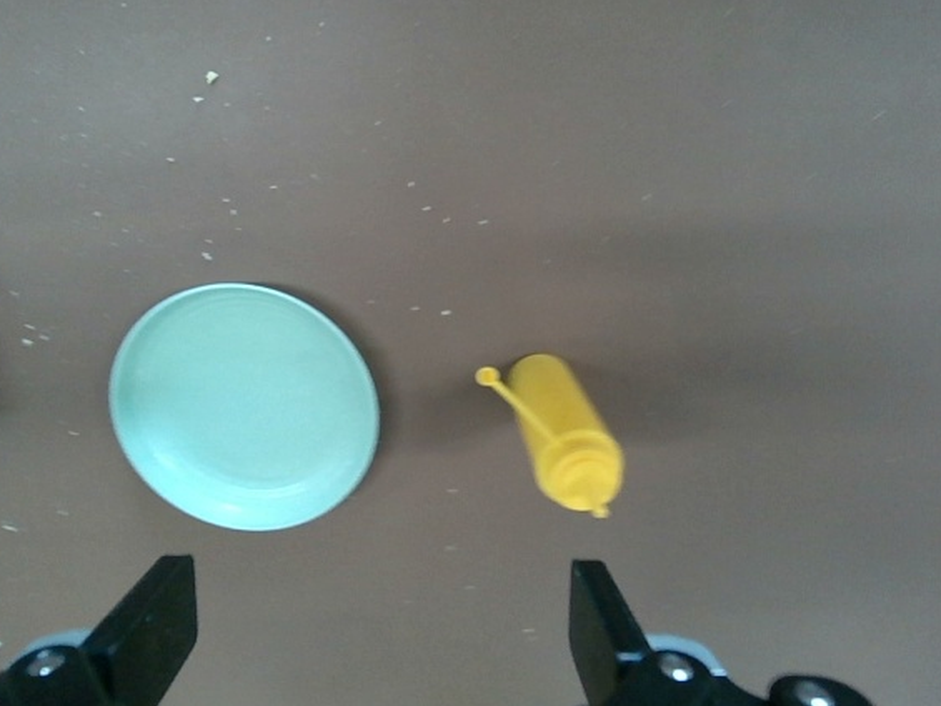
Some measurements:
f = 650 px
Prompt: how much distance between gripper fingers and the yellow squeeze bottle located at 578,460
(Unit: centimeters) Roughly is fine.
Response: 20 cm

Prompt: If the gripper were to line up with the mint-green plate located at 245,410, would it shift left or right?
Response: left

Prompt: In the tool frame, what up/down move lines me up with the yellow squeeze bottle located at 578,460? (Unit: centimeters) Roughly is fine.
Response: down: 3 cm

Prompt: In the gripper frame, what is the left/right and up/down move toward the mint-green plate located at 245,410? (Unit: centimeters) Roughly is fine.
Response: left: 13 cm, then down: 3 cm

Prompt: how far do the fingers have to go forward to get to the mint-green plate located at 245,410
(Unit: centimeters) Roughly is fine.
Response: 33 cm

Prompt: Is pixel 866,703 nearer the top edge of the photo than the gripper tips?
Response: no

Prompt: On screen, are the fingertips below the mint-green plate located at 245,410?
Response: yes

